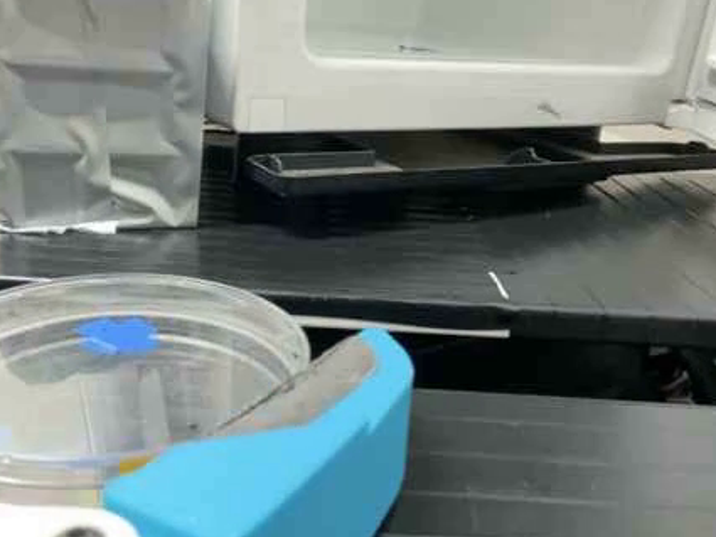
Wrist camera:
Question: How do pixel (438,517) and pixel (635,221) compare, which is closer to the camera?
Answer: pixel (438,517)

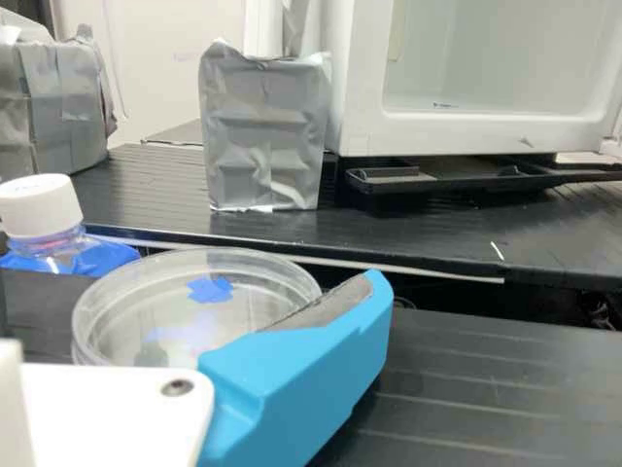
Question: How do the white incubator seen at (437,133) and the white-capped bottle seen at (42,205) compare, which is closer to the camera?
Answer: the white-capped bottle

